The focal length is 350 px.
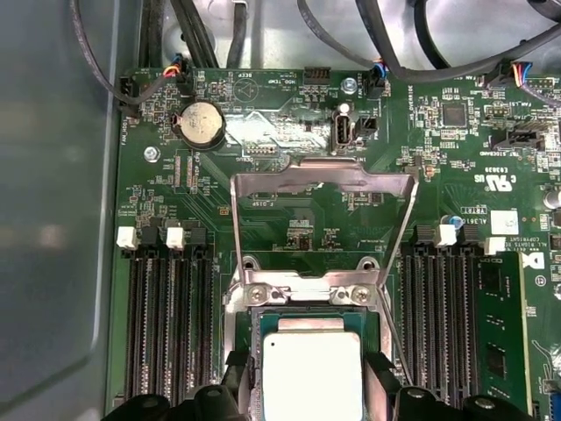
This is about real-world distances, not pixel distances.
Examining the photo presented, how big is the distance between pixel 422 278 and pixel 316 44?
0.135m

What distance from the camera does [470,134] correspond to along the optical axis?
171 millimetres

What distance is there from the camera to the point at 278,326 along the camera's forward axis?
0.503 ft

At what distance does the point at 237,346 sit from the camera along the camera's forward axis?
0.518 feet

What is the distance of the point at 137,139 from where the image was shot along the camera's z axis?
0.167 metres

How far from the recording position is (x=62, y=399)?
12.8cm

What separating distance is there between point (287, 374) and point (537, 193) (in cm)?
14.8

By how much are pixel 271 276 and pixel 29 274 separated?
0.090m

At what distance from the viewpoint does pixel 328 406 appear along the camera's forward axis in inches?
5.75

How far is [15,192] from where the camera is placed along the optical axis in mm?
104

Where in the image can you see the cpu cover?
(302,181)

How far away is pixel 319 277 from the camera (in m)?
0.155

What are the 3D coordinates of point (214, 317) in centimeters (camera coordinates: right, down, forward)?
(-3.0, 4.7, 15.8)

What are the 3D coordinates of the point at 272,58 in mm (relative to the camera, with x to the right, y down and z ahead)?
(-4, -86, 189)

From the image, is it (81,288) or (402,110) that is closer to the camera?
(81,288)

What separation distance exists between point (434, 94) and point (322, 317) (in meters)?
0.123

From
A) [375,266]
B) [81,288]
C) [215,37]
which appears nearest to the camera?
[81,288]
